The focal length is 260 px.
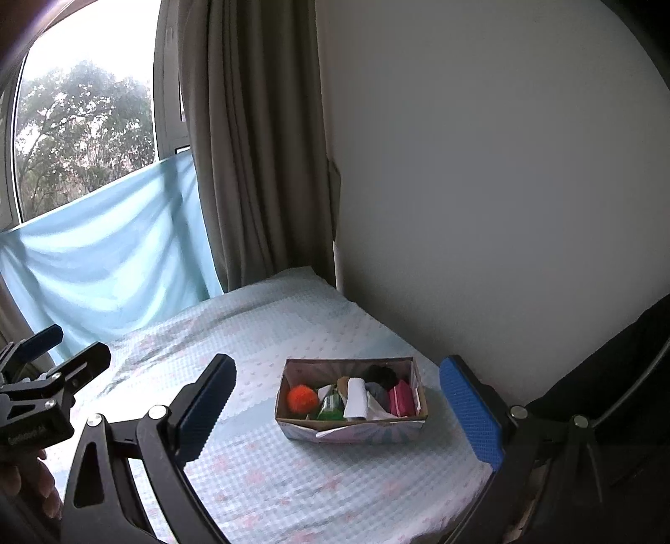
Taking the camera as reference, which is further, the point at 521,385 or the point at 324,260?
the point at 324,260

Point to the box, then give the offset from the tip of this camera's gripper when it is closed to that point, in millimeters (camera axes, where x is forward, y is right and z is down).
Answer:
[352, 431], offset (325, 34, 256)

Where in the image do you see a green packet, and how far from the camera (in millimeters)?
(331, 408), 524 millimeters

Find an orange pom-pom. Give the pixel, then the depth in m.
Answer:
[302, 399], 0.522 m

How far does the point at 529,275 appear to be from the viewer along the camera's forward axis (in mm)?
457

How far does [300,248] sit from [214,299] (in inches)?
18.11

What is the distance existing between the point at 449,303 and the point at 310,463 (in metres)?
0.564

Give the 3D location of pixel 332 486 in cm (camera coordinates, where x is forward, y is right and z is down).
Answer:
(40.4, -0.4, 40.6)

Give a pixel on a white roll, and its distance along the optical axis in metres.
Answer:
[356,398], 0.498 metres

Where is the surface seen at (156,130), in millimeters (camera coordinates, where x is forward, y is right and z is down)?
(738, -744, -642)

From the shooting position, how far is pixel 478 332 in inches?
24.94

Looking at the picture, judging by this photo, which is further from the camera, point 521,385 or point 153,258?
point 153,258

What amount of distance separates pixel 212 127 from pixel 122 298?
85.2 cm

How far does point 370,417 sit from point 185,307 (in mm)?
1047

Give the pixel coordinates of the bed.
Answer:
(318, 481)

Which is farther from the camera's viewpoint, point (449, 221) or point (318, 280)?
point (318, 280)

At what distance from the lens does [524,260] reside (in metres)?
0.460

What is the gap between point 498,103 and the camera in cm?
36.4

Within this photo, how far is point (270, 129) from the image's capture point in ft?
2.774

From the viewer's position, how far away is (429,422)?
51.1 cm

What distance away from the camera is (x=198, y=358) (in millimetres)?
706

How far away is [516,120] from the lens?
1.141 ft
